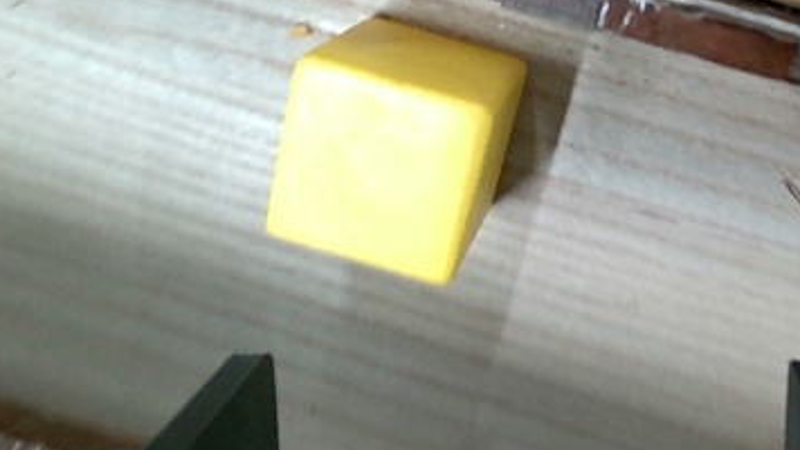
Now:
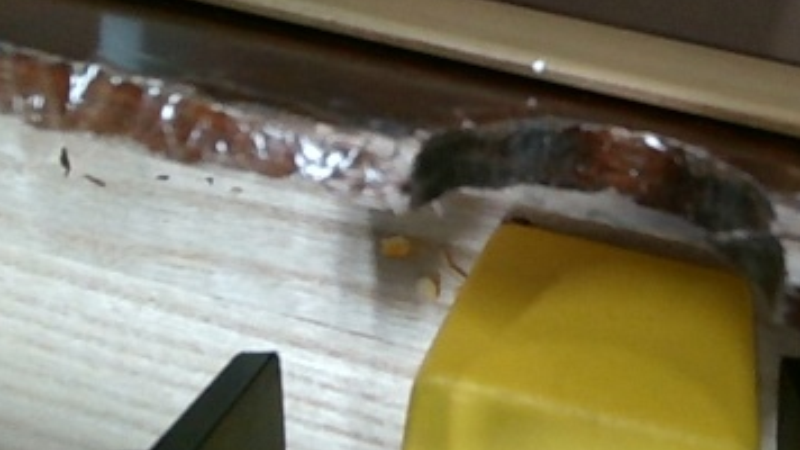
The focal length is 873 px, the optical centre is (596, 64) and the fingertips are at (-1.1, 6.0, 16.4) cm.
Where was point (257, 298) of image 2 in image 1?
[202, 67]
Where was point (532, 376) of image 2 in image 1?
[368, 64]
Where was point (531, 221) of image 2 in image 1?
[390, 16]
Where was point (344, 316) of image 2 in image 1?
[262, 82]
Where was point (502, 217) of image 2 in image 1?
[372, 13]
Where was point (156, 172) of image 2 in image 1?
out of view
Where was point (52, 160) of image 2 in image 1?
out of view
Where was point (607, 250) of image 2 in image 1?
[437, 35]
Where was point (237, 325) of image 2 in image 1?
[186, 87]
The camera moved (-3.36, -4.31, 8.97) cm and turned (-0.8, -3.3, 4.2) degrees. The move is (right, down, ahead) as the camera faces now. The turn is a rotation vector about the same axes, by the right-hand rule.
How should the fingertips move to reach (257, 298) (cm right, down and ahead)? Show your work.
In image 1: (202, 67)
Lens distortion: small
Without the rotation = (202, 67) rotated by (0.8, 3.3, -4.2) degrees = (262, 81)
Disparity in y = 81 − 298 = -217 px
Pixels from centre = 81 − 64 = 17 px
Depth = (focal length × move down − pixels from centre × move ahead) ÷ disparity = (873 × (-4.31) − 17 × 8.97) ÷ (-217) = (-3762.63 − 152.49) ÷ (-217) = -3915.12 ÷ (-217) = 18.0 cm
Right of the camera = (x − centre x) × depth ÷ focal length = (257 − 596) × 18.0 ÷ 873 = -7.0 cm
Down from the camera = (y − centre y) × depth ÷ focal length = (298 − 64) × 18.0 ÷ 873 = 4.8 cm
Offset = (right, down, depth) − fingertips = (-7.0, 4.8, 18.0) − (-1.1, 6.0, 16.4) = (-5.9, -1.2, 1.6) cm
Between the fingers? no
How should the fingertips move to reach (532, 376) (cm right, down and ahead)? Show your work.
In image 1: (368, 64)
Lens distortion: small
Without the rotation = (368, 64) rotated by (0.8, 3.3, -4.2) degrees = (421, 67)
Disparity in y = 67 − 376 = -309 px
Pixels from centre = 67 − 64 = 3 px
Depth = (focal length × move down − pixels from centre × move ahead) ÷ disparity = (873 × (-4.31) − 3 × 8.97) ÷ (-309) = (-3762.63 − 26.91) ÷ (-309) = -3789.54 ÷ (-309) = 12.3 cm
Right of the camera = (x − centre x) × depth ÷ focal length = (532 − 596) × 12.3 ÷ 873 = -0.9 cm
Down from the camera = (y − centre y) × depth ÷ focal length = (376 − 64) × 12.3 ÷ 873 = 4.4 cm
Offset = (right, down, depth) − fingertips = (-0.9, 4.4, 12.3) − (-1.1, 6.0, 16.4) = (0.2, -1.6, -4.1) cm
Between the fingers? no
